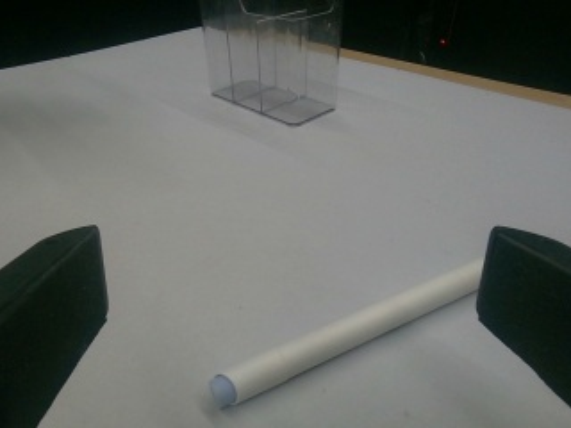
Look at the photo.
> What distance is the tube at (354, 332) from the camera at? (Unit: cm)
15.9 centimetres.
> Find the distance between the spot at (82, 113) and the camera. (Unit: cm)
37.2 centimetres.
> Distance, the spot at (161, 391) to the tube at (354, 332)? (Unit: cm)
7.9 centimetres.
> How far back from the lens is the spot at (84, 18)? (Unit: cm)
67.8 centimetres.
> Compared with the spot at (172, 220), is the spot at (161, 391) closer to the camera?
Yep.
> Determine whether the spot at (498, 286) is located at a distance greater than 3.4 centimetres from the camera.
Yep.
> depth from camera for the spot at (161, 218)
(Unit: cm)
23.3 centimetres.
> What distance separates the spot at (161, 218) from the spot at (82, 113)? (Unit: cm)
21.6 centimetres.
